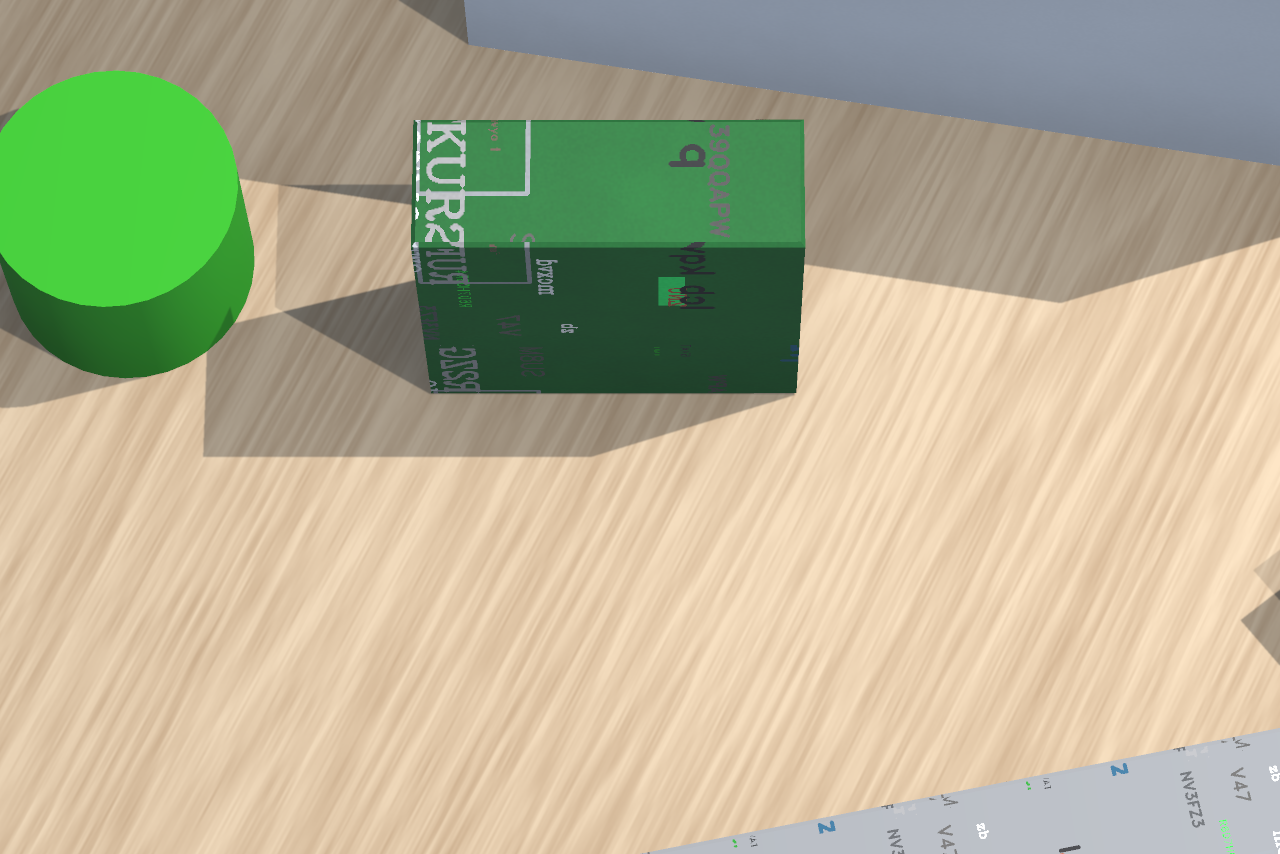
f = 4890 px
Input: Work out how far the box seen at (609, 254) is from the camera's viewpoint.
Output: 90.8cm
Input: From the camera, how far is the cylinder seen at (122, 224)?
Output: 95.0cm
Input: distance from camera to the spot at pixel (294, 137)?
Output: 99.8cm
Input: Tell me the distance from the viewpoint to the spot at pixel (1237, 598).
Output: 96.3cm
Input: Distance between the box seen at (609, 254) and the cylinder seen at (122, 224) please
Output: 10.4cm
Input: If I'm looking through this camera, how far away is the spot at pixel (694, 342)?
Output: 95.1cm
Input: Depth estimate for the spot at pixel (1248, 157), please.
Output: 99.3cm
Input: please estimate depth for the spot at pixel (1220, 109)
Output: 97.3cm
